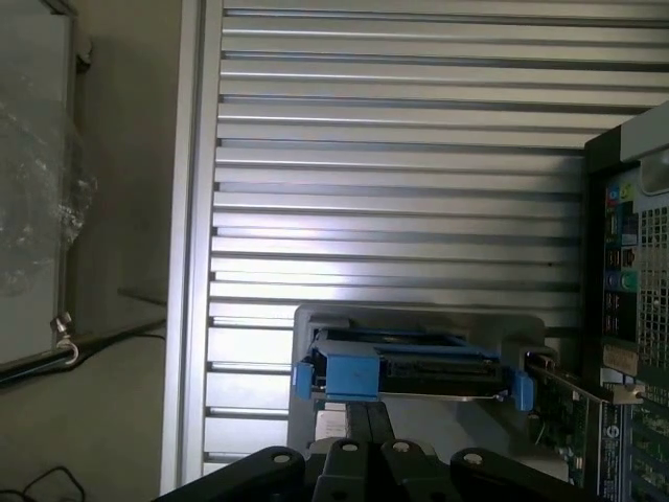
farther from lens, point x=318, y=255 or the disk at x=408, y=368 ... point x=318, y=255
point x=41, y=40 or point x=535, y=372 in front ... point x=535, y=372
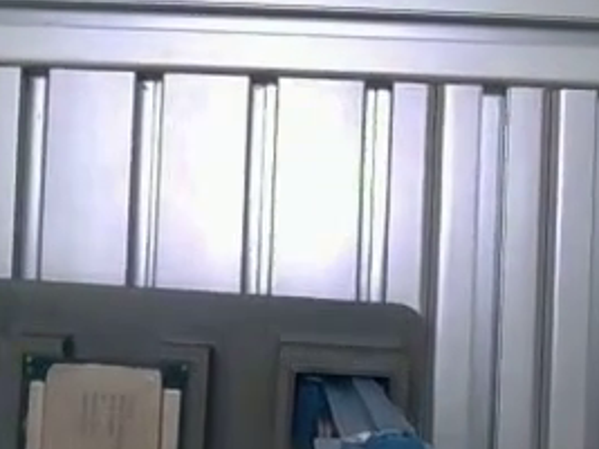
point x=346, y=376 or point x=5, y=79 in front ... point x=346, y=376
